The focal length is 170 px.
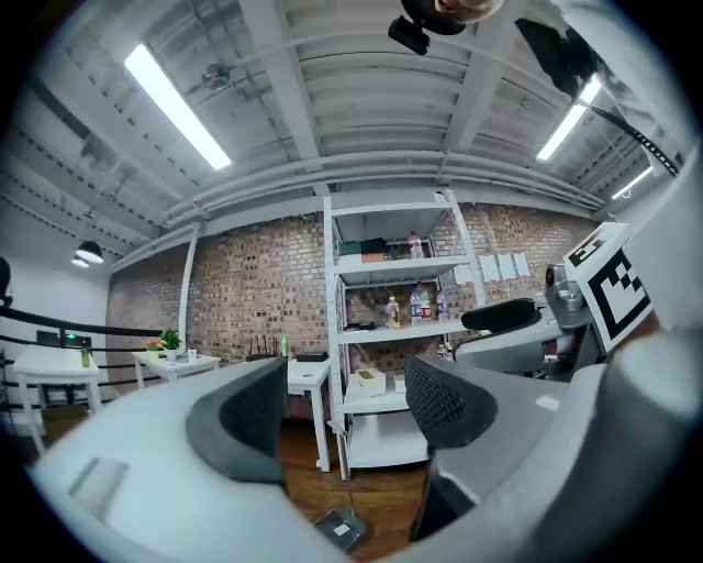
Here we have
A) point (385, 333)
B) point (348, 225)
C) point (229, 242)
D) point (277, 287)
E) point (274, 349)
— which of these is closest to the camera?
point (385, 333)

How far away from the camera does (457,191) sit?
1.785m

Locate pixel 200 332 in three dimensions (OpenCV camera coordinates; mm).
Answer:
(-1913, 675, 1612)

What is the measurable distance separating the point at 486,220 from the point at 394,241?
1285mm

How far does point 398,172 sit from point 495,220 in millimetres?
1405

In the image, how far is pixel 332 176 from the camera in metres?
1.630

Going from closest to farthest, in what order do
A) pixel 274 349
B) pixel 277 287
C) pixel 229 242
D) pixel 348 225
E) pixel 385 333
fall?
1. pixel 385 333
2. pixel 348 225
3. pixel 274 349
4. pixel 277 287
5. pixel 229 242

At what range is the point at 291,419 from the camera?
4.381 feet

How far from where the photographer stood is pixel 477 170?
1.431m

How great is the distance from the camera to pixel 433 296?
4.928 feet

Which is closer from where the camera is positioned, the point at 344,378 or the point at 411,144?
the point at 344,378

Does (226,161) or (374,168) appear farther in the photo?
(374,168)

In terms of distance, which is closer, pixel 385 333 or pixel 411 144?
pixel 385 333

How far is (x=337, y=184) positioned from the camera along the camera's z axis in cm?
191.0

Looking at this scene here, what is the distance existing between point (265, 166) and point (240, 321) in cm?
188.2

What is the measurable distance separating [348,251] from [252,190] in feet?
4.837

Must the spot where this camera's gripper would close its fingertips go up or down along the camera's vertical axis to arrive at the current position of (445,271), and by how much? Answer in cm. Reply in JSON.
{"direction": "up", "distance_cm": 12.0}

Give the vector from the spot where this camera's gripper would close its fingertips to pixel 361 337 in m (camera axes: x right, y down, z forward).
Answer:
(0.050, 0.272, 0.794)

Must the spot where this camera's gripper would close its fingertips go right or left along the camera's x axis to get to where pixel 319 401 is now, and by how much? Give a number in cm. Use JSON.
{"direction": "left", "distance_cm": 20.9}

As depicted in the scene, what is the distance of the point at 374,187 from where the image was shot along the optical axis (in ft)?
6.307

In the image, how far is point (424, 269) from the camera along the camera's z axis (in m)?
1.089

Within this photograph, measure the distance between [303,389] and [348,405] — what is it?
301mm

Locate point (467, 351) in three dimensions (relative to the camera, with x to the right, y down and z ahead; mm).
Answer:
(91, 57, 109)

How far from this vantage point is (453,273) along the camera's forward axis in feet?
5.120

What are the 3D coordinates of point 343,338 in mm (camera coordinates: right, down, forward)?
(-48, 334, 907)

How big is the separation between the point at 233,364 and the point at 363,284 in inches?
66.70

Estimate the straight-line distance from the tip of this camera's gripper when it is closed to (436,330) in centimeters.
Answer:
93.5
